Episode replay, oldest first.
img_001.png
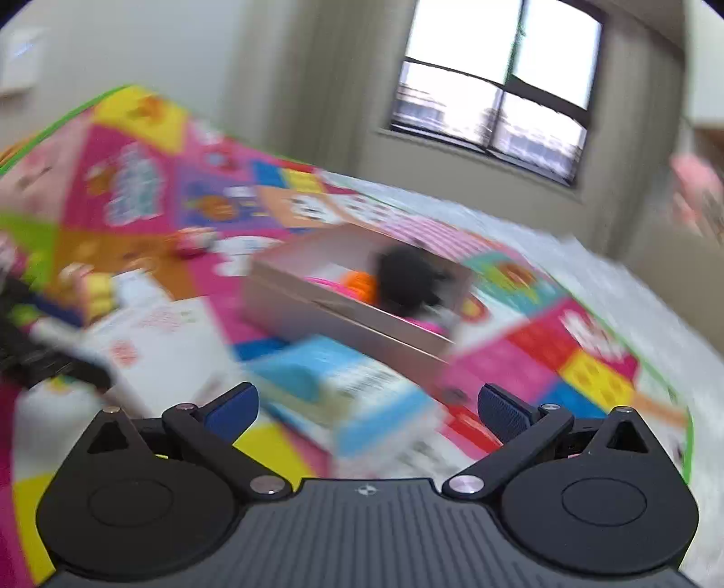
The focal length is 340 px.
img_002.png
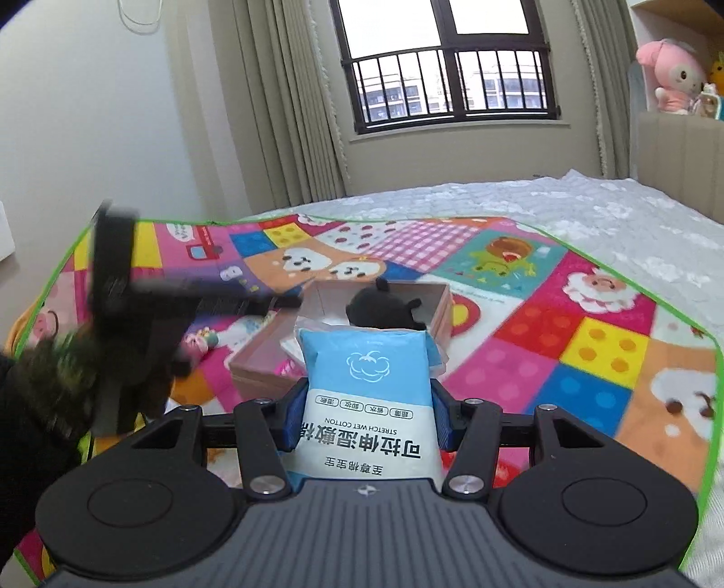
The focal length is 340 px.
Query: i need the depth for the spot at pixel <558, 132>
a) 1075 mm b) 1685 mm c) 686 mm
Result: b) 1685 mm
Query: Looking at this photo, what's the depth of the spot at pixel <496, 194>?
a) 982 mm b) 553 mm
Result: a) 982 mm
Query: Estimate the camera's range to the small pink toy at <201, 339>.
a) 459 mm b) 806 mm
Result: a) 459 mm
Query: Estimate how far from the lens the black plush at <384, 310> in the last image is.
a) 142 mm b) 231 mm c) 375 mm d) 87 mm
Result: c) 375 mm
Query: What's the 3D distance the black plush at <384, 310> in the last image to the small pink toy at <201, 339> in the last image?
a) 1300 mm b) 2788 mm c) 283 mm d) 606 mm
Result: c) 283 mm
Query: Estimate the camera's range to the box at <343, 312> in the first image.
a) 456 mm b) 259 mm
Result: b) 259 mm
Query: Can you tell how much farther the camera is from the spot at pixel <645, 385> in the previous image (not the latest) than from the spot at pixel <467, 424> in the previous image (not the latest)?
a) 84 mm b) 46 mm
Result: a) 84 mm
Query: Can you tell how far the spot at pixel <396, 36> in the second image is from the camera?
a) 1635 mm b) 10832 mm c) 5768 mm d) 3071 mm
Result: a) 1635 mm
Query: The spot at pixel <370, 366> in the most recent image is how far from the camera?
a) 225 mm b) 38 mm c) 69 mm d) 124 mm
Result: d) 124 mm
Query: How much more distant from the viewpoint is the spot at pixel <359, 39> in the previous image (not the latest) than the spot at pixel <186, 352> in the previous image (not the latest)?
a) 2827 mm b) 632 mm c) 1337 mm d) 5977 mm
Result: c) 1337 mm
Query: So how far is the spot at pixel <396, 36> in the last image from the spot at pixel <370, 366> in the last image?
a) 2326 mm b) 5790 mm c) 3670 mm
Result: a) 2326 mm
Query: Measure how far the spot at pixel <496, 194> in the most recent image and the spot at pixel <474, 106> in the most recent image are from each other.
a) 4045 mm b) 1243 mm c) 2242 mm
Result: b) 1243 mm
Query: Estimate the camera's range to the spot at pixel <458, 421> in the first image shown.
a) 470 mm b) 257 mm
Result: b) 257 mm
